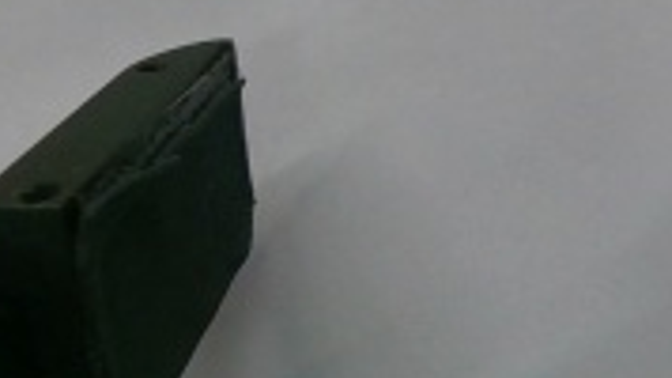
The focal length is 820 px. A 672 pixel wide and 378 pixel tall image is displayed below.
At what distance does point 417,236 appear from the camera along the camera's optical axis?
11.2cm

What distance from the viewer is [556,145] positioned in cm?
11.1

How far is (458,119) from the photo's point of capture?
11.6 centimetres

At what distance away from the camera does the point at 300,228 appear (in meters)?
0.117

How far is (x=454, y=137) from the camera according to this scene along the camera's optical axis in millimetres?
115

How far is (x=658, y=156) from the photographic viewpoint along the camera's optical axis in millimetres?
106

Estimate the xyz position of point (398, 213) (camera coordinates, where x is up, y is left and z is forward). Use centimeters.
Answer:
(-0.3, -0.9, 11.4)

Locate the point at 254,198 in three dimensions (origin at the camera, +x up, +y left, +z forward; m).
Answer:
(-0.001, 0.010, 0.119)

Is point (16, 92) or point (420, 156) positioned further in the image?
point (16, 92)

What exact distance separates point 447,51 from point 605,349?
0.048 m

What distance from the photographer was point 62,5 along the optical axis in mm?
140

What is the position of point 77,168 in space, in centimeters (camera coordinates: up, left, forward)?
(0.2, 2.1, 7.6)

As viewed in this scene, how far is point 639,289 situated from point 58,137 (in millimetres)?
69

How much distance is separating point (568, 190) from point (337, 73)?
3.8 cm

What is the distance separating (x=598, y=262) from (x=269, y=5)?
0.210 feet

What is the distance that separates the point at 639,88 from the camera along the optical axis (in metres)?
0.110

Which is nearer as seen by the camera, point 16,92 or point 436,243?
point 436,243

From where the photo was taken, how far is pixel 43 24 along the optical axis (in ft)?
0.459

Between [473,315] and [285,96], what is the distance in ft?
0.141

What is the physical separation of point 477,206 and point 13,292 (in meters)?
0.058

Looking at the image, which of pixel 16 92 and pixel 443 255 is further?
pixel 16 92
